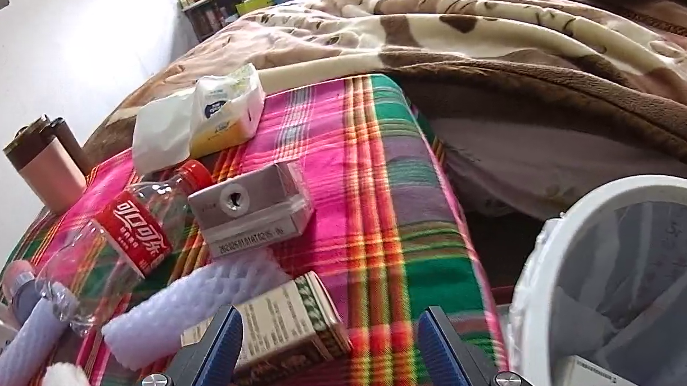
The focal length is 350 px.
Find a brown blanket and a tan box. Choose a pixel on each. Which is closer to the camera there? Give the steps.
Brown blanket: at (451, 33), depth ≈ 52.3 cm
Tan box: at (295, 330), depth ≈ 13.4 cm
Compare the depths: 13.4 < 52.3
Closer to the camera: tan box
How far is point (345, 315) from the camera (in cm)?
16.5
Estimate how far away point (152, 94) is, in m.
0.69
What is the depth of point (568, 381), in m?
0.17
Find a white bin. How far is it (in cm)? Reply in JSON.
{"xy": [608, 279], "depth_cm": 19.4}
